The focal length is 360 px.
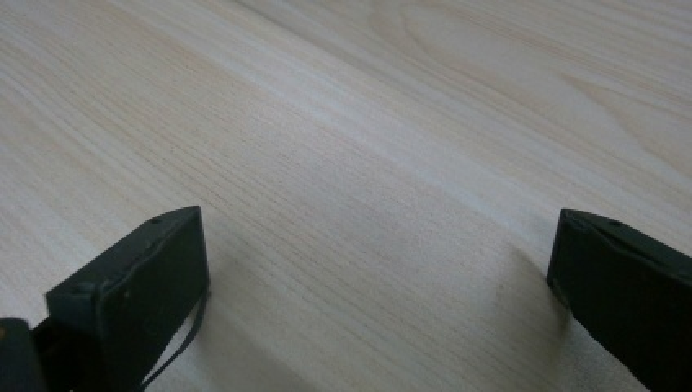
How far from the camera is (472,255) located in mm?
102

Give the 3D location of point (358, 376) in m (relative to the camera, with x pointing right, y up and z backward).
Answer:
(0.003, -0.045, -0.088)

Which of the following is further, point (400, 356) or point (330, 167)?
point (330, 167)

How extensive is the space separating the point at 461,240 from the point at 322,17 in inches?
4.25

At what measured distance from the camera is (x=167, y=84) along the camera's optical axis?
131 millimetres

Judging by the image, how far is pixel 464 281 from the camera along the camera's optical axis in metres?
0.099

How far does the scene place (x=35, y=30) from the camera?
144mm

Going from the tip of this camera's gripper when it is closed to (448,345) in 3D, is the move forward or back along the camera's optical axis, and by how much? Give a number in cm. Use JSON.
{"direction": "back", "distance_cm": 2.1}

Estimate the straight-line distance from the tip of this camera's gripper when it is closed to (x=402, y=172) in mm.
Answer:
17

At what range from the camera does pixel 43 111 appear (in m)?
0.125

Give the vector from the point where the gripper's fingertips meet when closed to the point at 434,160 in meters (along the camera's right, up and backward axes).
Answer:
(0.021, 0.018, -0.004)

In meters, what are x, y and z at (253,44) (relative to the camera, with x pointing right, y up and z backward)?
(-0.036, 0.060, -0.141)

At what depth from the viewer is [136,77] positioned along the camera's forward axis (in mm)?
133

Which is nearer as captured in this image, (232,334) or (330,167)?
(232,334)

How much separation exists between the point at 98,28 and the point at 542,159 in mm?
178

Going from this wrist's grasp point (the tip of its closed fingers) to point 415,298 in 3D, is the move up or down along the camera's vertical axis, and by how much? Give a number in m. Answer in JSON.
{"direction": "down", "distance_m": 0.021}

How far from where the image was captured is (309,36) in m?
0.143

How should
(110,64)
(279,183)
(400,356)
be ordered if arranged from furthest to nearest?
(110,64)
(279,183)
(400,356)

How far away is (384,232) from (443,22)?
0.321 feet

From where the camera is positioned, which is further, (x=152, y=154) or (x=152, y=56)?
(x=152, y=56)

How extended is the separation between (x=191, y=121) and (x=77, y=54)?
61 mm

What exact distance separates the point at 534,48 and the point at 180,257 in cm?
14.7

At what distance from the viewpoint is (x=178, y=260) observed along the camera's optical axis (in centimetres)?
7.1

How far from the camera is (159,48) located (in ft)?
0.458

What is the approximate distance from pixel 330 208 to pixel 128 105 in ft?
0.275

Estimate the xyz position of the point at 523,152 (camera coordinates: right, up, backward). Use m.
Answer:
(0.059, 0.014, -0.118)

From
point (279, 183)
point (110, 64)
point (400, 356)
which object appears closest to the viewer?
point (400, 356)
